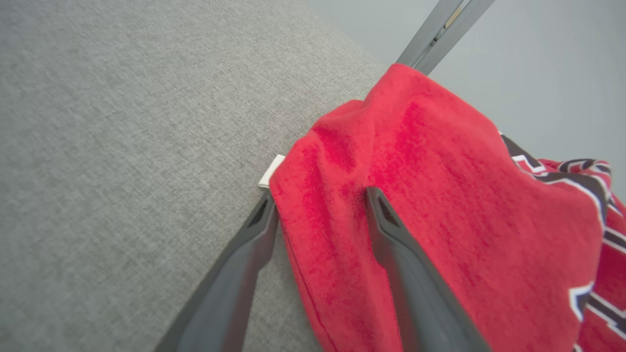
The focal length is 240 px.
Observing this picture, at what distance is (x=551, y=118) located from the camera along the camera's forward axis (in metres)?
0.444

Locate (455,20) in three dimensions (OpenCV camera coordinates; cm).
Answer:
(27.2, -29.4, 44.8)

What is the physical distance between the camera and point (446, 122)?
0.112 meters

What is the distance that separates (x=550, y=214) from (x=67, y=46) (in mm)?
249

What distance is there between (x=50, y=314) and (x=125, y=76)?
115 mm

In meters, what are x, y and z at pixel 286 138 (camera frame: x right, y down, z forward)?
(-0.016, -0.022, 0.148)

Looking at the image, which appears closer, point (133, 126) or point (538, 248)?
point (538, 248)

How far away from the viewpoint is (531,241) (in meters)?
0.093

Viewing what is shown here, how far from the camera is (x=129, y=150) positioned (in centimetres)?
11.0

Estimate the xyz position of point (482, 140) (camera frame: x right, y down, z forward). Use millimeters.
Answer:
(77, -16, 108)

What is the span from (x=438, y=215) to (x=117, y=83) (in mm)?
173

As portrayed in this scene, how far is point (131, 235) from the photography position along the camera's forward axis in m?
0.095

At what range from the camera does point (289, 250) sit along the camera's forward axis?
102 mm

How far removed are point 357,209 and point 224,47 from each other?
0.151 meters

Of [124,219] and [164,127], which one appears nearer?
[124,219]

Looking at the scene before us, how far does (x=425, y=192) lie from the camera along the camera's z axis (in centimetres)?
10.7

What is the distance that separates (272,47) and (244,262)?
0.179 m

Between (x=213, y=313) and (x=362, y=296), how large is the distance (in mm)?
60

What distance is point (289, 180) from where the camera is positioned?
10.1cm

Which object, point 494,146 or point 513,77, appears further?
point 513,77

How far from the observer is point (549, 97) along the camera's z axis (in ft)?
1.411

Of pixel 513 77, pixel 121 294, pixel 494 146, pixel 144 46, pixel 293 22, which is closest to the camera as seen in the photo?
pixel 121 294

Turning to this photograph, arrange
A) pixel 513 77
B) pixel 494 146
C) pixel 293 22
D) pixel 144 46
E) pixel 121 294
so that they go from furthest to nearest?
1. pixel 513 77
2. pixel 293 22
3. pixel 144 46
4. pixel 494 146
5. pixel 121 294
